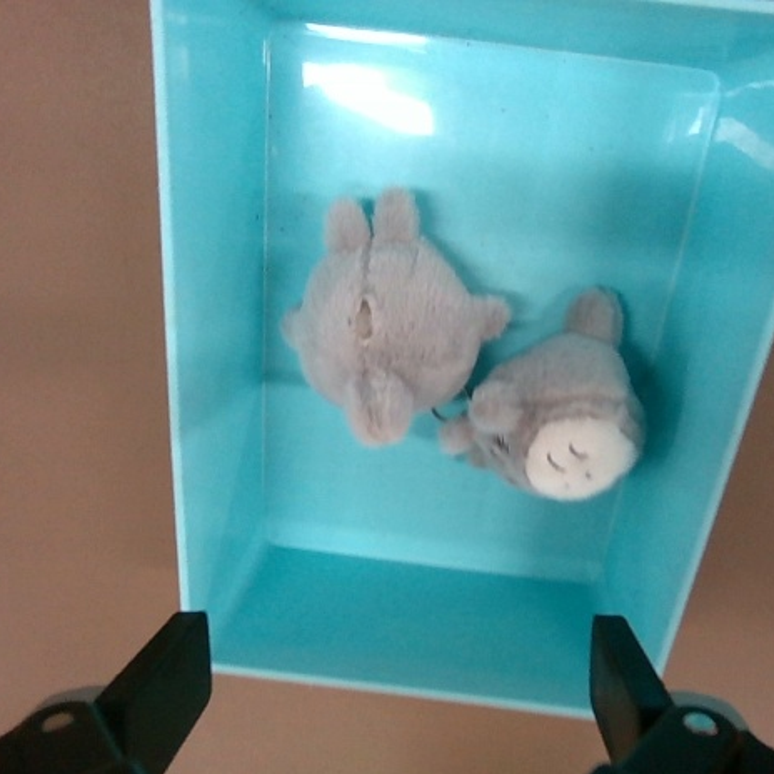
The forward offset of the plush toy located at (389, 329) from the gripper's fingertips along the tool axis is 14 cm.
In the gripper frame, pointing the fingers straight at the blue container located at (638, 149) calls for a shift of 11 cm to the right and 18 cm up.
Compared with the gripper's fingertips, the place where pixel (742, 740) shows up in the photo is lower.
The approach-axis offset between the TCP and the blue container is 17 cm.
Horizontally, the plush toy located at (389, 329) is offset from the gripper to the left.
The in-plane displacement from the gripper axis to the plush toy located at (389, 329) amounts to 1 cm to the left and 9 cm up.
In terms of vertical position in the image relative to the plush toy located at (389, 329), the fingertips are further down.
